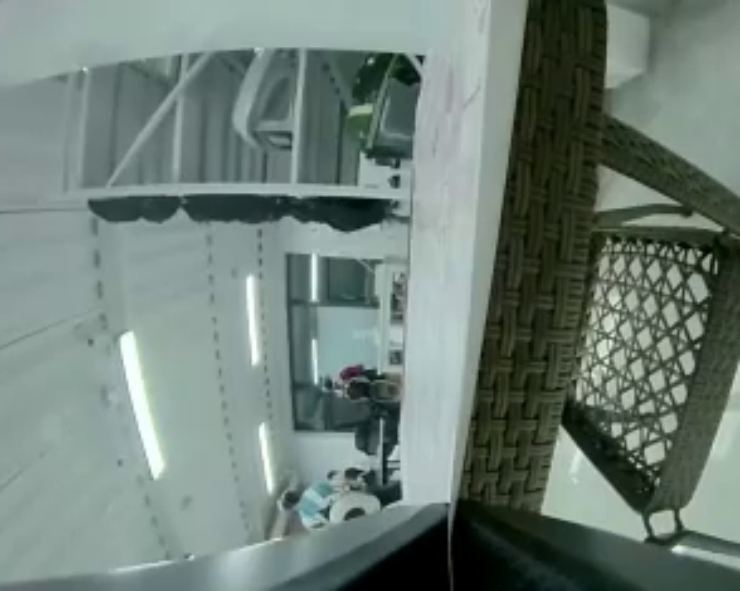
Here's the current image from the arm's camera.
The spot at pixel (275,6) from the spot at pixel (285,41), distance, in cm? Answer: 10.6 cm.
The spot at pixel (205,3) from the spot at pixel (393,64), distance, in cm? Answer: 56.4 cm.
The spot at pixel (363,21) from the spot at pixel (363,121), distance, in cm? Answer: 30.6 cm.
Report the depth value at the spot at pixel (371,89). In cm, please. Answer: 115.6 cm.
How far does the camera sit from the spot at pixel (275,6), in cm? Answer: 93.0 cm.
Of the two, the spot at pixel (285,41) and the spot at pixel (363,121), which one is farther back? Answer: The spot at pixel (363,121).
What depth would a depth sensor at the camera report for the spot at pixel (363,21), in cm? Answer: 95.3 cm.
